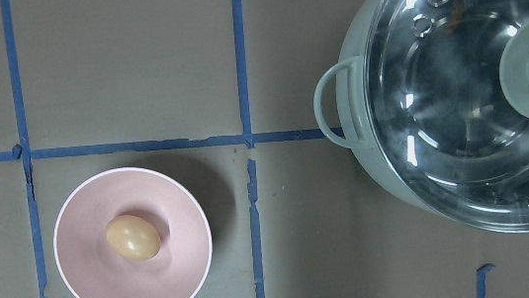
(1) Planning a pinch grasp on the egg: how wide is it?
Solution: 55 millimeters
